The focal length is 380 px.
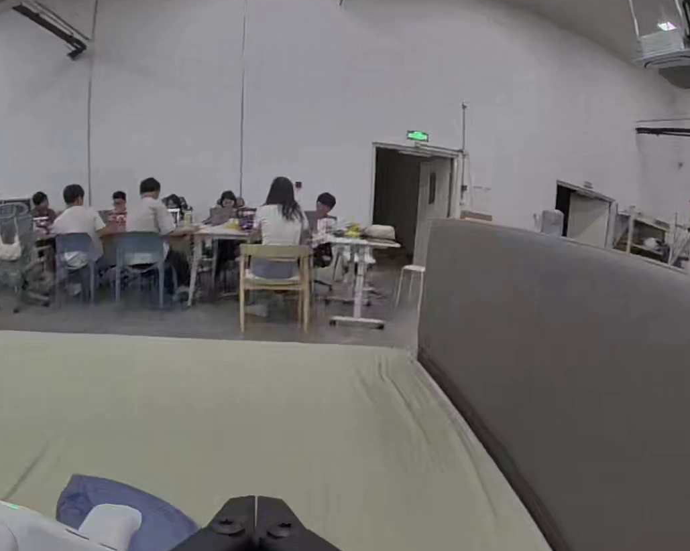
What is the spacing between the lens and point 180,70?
17.824 feet

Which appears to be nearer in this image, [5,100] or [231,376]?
[231,376]

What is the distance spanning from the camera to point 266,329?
3.114 metres

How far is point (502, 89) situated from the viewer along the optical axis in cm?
650.4

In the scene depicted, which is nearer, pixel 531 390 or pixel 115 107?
pixel 531 390

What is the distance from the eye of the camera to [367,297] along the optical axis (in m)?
4.757

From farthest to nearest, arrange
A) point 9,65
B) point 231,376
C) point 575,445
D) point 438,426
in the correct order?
point 9,65 > point 231,376 > point 438,426 > point 575,445

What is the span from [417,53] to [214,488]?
7204 mm

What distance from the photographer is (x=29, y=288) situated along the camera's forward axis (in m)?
3.255

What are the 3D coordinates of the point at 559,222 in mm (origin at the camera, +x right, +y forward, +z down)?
(2778, 4532, -764)

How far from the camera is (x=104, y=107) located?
526.0 cm

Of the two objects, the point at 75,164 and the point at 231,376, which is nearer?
the point at 231,376

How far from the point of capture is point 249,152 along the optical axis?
5.898m

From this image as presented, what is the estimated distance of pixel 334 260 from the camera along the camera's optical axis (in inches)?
199.62

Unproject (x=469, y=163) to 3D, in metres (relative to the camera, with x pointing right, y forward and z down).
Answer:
(2.282, 6.639, -2.034)

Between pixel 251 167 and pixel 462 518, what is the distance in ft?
19.765

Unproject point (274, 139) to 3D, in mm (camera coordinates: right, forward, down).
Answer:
(-1042, 5939, -2227)

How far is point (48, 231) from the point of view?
3475 mm

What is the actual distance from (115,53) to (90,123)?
1.347 m

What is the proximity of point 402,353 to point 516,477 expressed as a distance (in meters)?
0.765

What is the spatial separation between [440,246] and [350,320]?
2191mm

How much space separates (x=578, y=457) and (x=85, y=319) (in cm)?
363.1

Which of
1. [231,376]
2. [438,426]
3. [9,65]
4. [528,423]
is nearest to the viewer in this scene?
[528,423]
